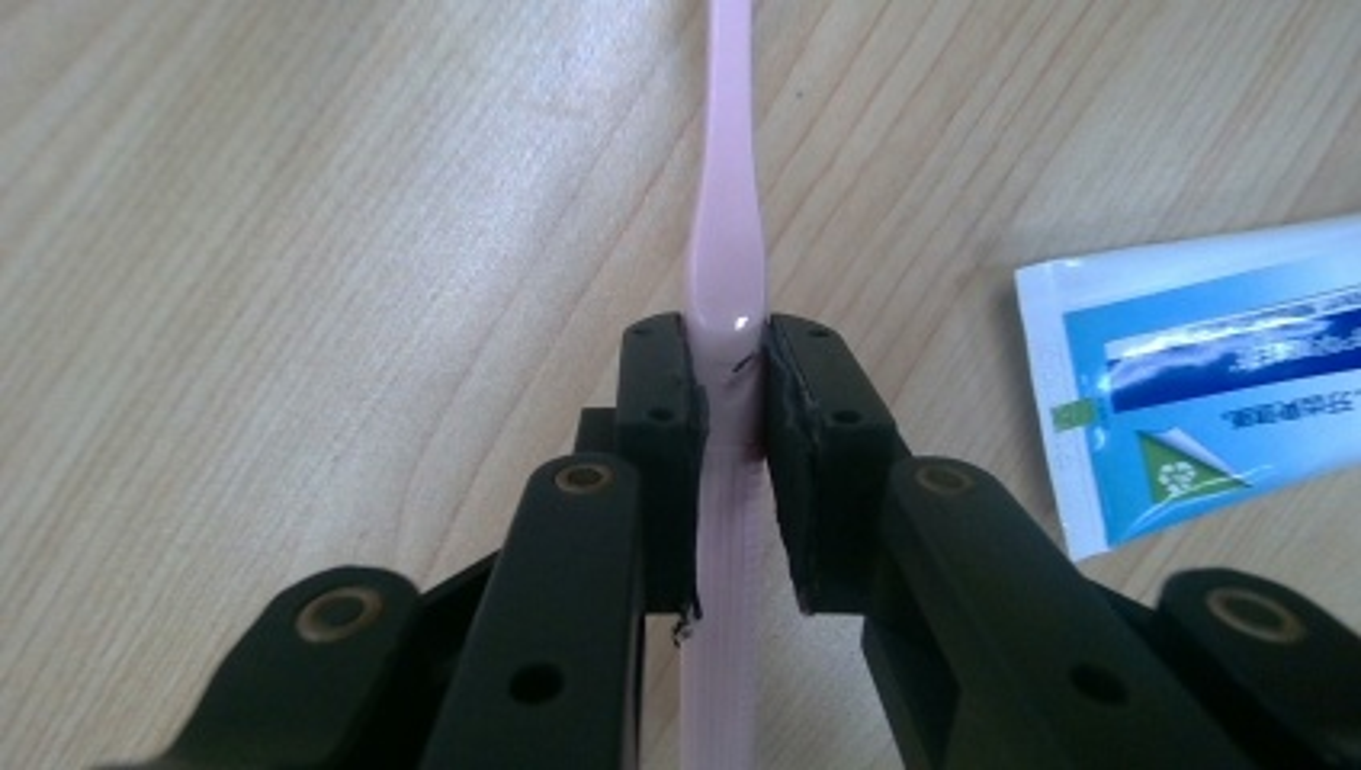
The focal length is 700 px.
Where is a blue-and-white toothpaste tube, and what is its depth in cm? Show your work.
Position in the image: (1192, 335)
Endpoints: (1186, 242), (1229, 502)
Size in pixels = √((1229 − 1186)² + (502 − 242)²) = 264 px
Real size ≈ 5.0 cm
Depth = focal length × real size / size in pixels = 700 × 5.0 / 264 = 13.3 cm
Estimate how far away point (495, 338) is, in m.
0.135
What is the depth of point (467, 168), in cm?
13.0
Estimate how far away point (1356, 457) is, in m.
0.128
